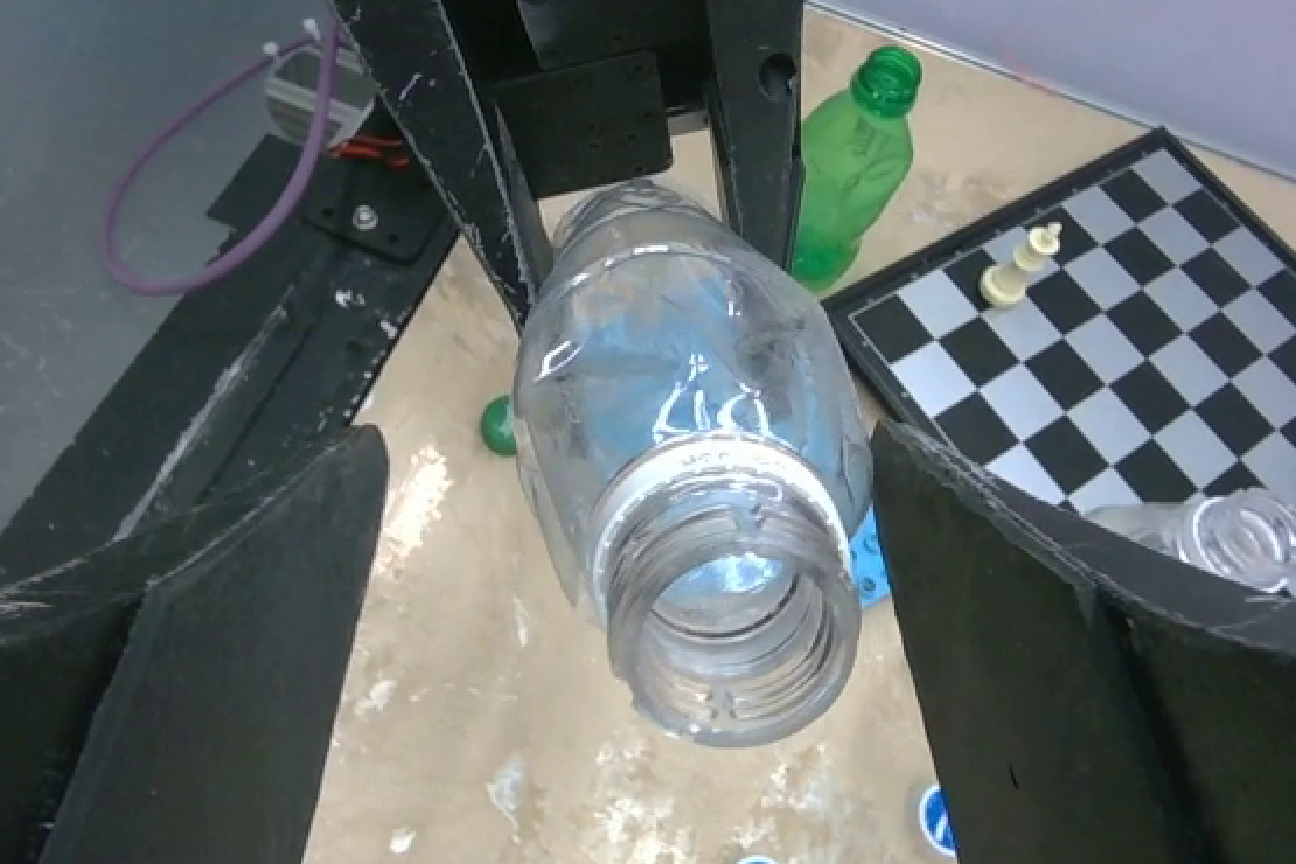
If y counts upward from the bottom of the image, does min(y of the green bottle @ column 855, row 136, y of the labelled bottle @ column 694, row 463) equal the y of the green bottle @ column 855, row 136?
Answer:
No.
Which way, right or left, is the wrong direction to pan the camera to centre the green bottle @ column 855, row 136?
Answer:
Left.
